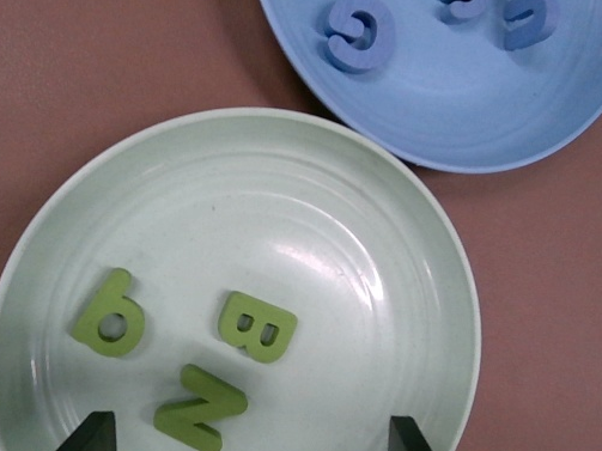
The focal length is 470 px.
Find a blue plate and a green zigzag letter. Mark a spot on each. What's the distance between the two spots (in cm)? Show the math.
Blue plate: pixel (455, 102), depth ~ 21.9 cm
Green zigzag letter: pixel (181, 421), depth ~ 19.1 cm
Difference across the image ~ 18.8 cm
Depth difference = 21.9 - 19.1 = 2.8 cm
Distance = sqrt(difference across the image**2 + depth difference**2) = sqrt(18.8**2 + 2.8**2) = 19.0 cm
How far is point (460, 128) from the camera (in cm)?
21.8
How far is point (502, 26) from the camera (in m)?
0.222
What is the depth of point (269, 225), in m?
0.201
